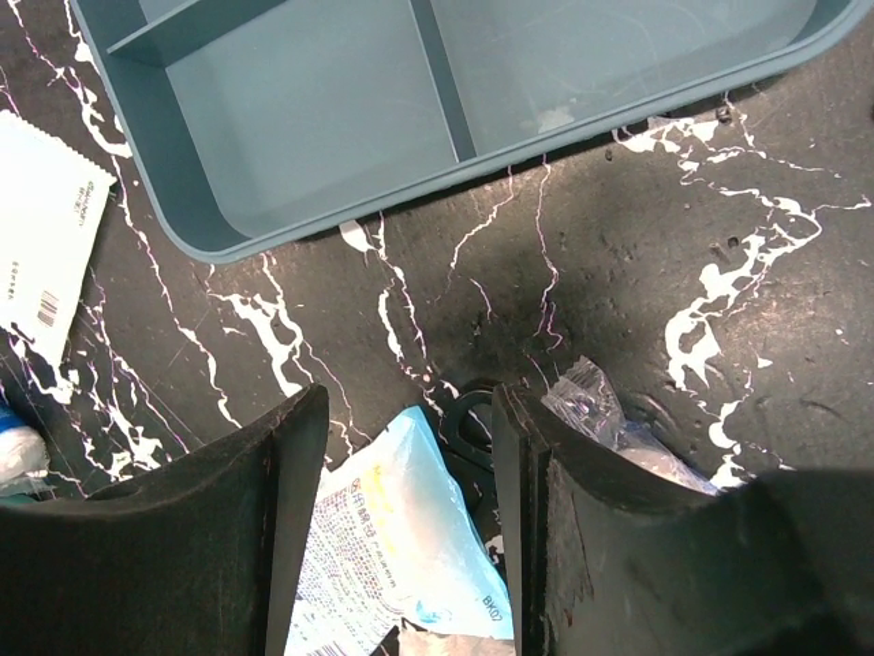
Is the tray located at 283,119 less than 20 centimetres away from the gripper tips or not? (yes/no)
yes
